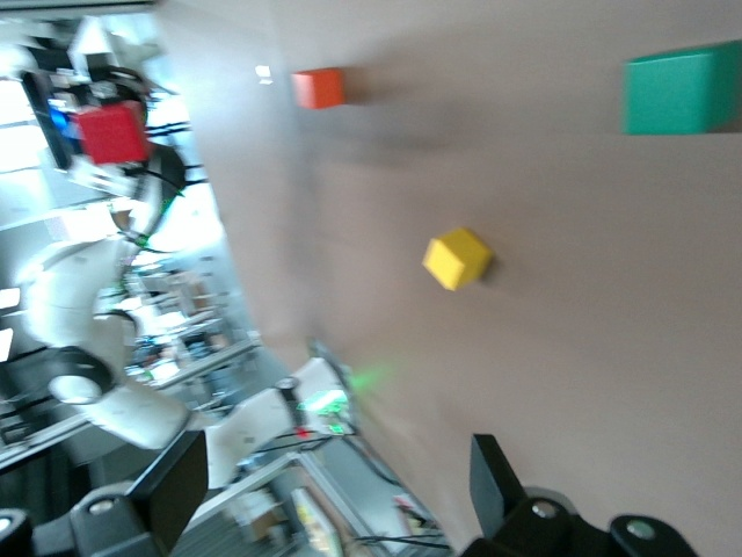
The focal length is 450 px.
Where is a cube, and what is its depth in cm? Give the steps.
Position in the image: (457, 258)
Edge pixels: (436, 278), (477, 237)
Apparent size = sqrt((477 - 436)^2 + (278 - 237)^2) = 58 px
True size ≈ 6.9 cm
Depth = focal length * true size / apparent size = 450 * 6.9 / 58 = 53.5 cm
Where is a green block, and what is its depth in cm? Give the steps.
Position in the image: (681, 92)
Edge pixels: (682, 50), (682, 132)
Apparent size = 132 - 50 = 82 px
True size ≈ 4.7 cm
Depth = focal length * true size / apparent size = 450 * 4.7 / 82 = 25.8 cm
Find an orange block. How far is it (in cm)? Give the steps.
Position in the image: (318, 87)
Edge pixels: (295, 92), (342, 86)
Apparent size = sqrt((342 - 295)^2 + (92 - 86)^2) = 47 px
True size ≈ 6.9 cm
Depth = focal length * true size / apparent size = 450 * 6.9 / 47 = 66.1 cm
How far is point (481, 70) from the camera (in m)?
0.444
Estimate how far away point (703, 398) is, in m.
0.383
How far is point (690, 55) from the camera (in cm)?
25.7
